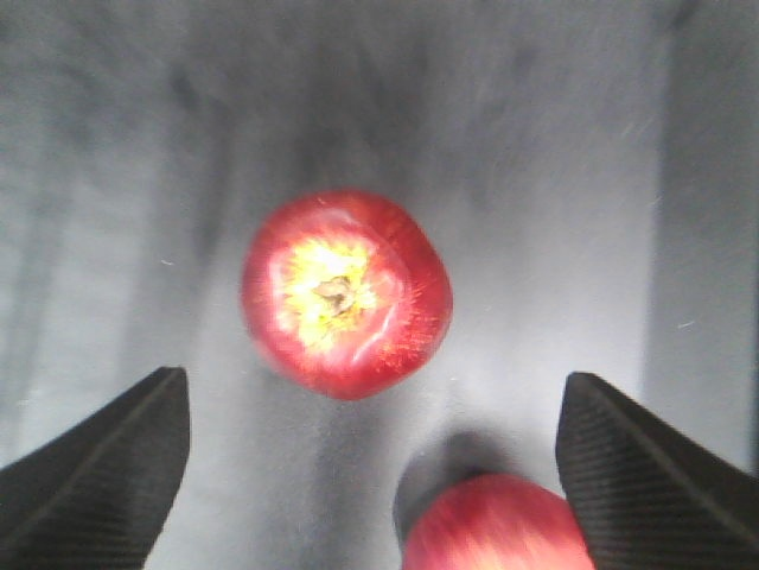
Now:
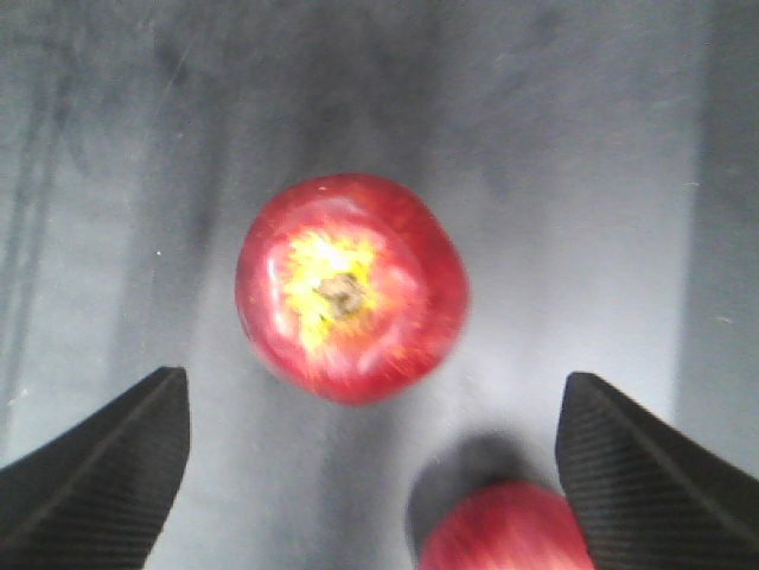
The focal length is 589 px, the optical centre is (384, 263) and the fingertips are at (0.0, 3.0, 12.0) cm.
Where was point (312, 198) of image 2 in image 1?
[312, 210]
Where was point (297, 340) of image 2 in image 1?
[296, 336]
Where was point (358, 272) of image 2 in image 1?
[352, 275]
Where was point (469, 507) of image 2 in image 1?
[452, 495]
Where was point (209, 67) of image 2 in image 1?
[217, 95]
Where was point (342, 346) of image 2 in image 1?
[337, 342]
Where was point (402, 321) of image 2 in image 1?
[392, 319]
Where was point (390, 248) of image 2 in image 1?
[381, 254]
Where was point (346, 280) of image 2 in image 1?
[342, 283]
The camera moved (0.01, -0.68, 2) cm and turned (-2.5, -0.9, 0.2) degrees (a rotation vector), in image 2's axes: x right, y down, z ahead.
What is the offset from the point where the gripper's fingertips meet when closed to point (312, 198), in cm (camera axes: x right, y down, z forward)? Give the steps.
In image 1: (312, 210)
Lens distortion: small
With the camera's turn undone = (312, 210) rotated by (2.5, 0.9, -0.2) degrees = (321, 184)
Parallax in y = 184 - 198 = -14 px
Pixels from centre = 184 - 263 = -79 px
Depth = (focal length × move down - pixels from centre × move ahead) / parallax = (589 × (-0.68) - (-79) × 2) / (-14) = (-400.52 - (-158)) / (-14) = -242.52 / (-14) = 17.3 cm
Right of the camera = (x - centre x) × depth / focal length = (312 - 384) × 17.3 / 589 = -2.1 cm
Down from the camera = (y - centre y) × depth / focal length = (198 - 263) × 17.3 / 589 = -1.9 cm
Offset = (right, down, depth) - fingertips = (-2.1, -1.9, 17.3) - (0.0, 3.0, 12.0) = (-2.1, -4.9, 5.3) cm
Between the fingers? no
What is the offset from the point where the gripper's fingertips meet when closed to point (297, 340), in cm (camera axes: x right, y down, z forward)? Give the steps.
In image 1: (296, 336)
Lens distortion: small
With the camera's turn undone = (296, 336) rotated by (2.5, 0.9, -0.2) degrees = (306, 310)
Parallax in y = 310 - 340 = -30 px
Pixels from centre = 310 - 263 = 47 px
Depth = (focal length × move down - pixels from centre × move ahead) / parallax = (589 × (-0.68) - 47 × 2) / (-30) = (-400.52 - 94) / (-30) = -494.52 / (-30) = 16.5 cm
Right of the camera = (x - centre x) × depth / focal length = (297 - 384) × 16.5 / 589 = -2.4 cm
Down from the camera = (y - centre y) × depth / focal length = (340 - 263) × 16.5 / 589 = 2.2 cm
Offset = (right, down, depth) - fingertips = (-2.4, 2.2, 16.5) - (0.0, 3.0, 12.0) = (-2.4, -0.8, 4.5) cm
Between the fingers? no
